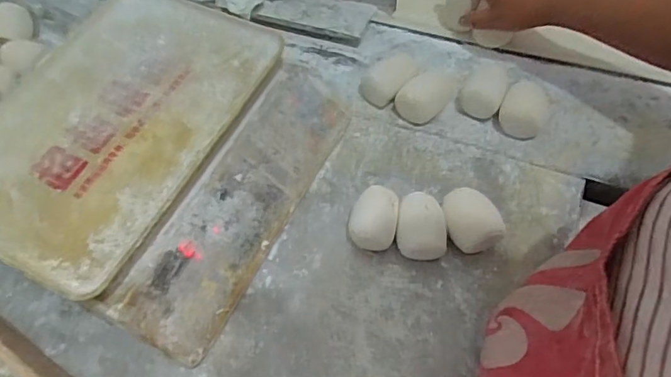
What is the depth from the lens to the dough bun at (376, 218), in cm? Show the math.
Opposite edges: (373, 185), (373, 251)
Real span parallel to the image plane ≈ 6.9 cm
Span in pixels = 251 − 185 = 66 px
Focal length ≈ 500 px
Distance from the camera = focal length × real span ÷ span in pixels = 500 × 6.9 ÷ 66 = 52.3 cm
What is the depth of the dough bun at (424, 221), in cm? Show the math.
Opposite edges: (421, 192), (421, 260)
Real span parallel to the image plane ≈ 7.0 cm
Span in pixels = 260 − 192 = 68 px
Distance from the camera = focal length × real span ÷ span in pixels = 500 × 7.0 ÷ 68 = 51.5 cm
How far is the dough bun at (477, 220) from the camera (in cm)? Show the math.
Opposite edges: (454, 189), (489, 248)
Real span parallel to the image plane ≈ 7.1 cm
Span in pixels = √((489 − 454)² + (248 − 189)²) = 69 px
Distance from the camera = focal length × real span ÷ span in pixels = 500 × 7.1 ÷ 69 = 51.4 cm
